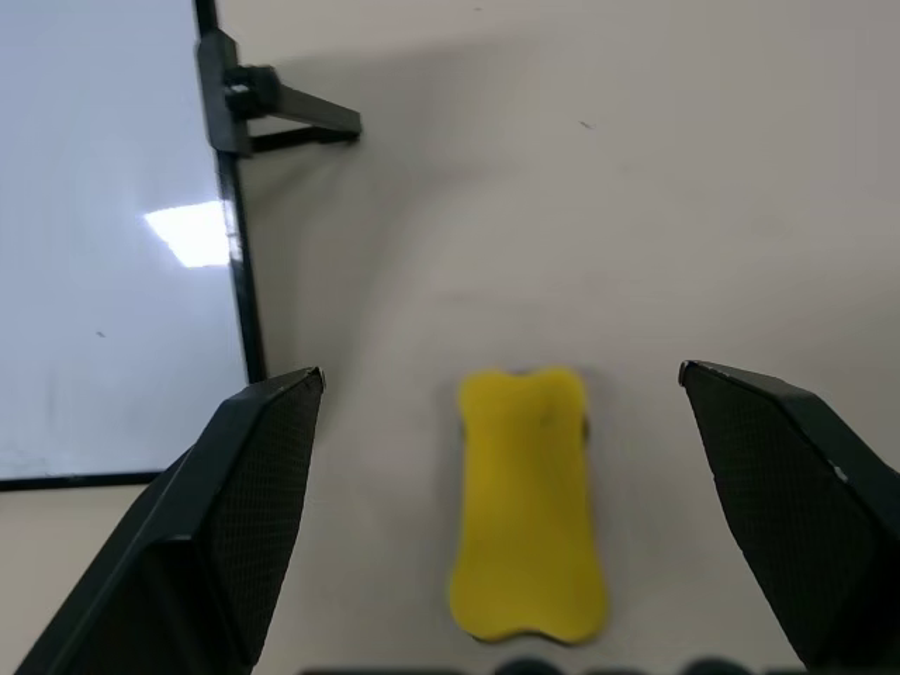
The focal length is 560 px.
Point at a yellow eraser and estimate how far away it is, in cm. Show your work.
Pixel: (528, 502)
Endpoints: (528, 371), (528, 634)
Apparent size = 634 − 371 = 263 px
True size ≈ 7.2 cm
Distance = focal length × true size ÷ apparent size = 560 × 7.2 ÷ 263 = 15.3 cm
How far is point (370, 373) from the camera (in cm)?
18.8
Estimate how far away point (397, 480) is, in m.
0.18
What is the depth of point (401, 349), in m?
0.19
